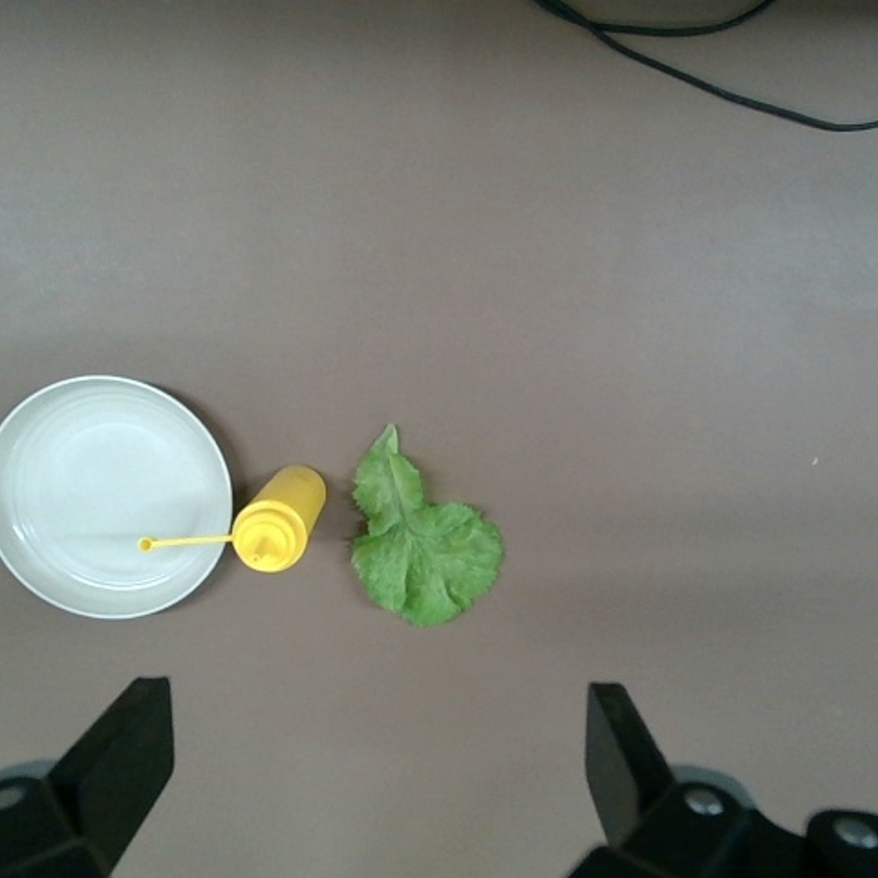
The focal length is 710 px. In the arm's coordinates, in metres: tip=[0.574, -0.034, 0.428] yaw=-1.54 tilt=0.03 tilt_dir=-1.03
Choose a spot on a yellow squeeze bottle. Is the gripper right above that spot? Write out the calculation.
Yellow squeeze bottle: pixel (271, 529)
Spot straight below the gripper: (399, 465)
Offset right in the picture: about -0.080 m
Offset up in the picture: about -0.022 m
Picture right, in the arm's axes = (cos(yaw), sin(yaw)) = (cos(-1.54), sin(-1.54)) = (0.031, -1.000)
Picture up, in the arm's axes = (-sin(yaw), cos(yaw)) = (1.000, 0.031)
Move = offset right * picture right + offset up * picture up = -0.080 * (0.031, -1.000) + (-0.022) * (1.000, 0.031) = (-0.024, 0.079) m
New position = tip + move = (0.574, -0.034) + (-0.024, 0.079) = (0.550, 0.045) m
Length of the move = sqrt((-0.024)^2 + 0.079^2) = 0.083 m
Lined up (within 0.02 m)? 0.083 >= 0.02, so no
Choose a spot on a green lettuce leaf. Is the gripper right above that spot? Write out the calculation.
Green lettuce leaf: pixel (425, 558)
Spot straight below the gripper: (399, 465)
Offset right in the picture: about 0.020 m
Offset up in the picture: about -0.080 m
Picture right, in the arm's axes = (cos(yaw), sin(yaw)) = (cos(-1.54), sin(-1.54)) = (0.031, -1.000)
Picture up, in the arm's axes = (-sin(yaw), cos(yaw)) = (1.000, 0.031)
Move = offset right * picture right + offset up * picture up = 0.020 * (0.031, -1.000) + (-0.080) * (1.000, 0.031) = (-0.079, -0.022) m
New position = tip + move = (0.574, -0.034) + (-0.079, -0.022) = (0.495, -0.056) m
Length of the move = sqrt((-0.079)^2 + (-0.022)^2) = 0.082 m
Lined up (within 0.02 m)? 0.082 >= 0.02, so no
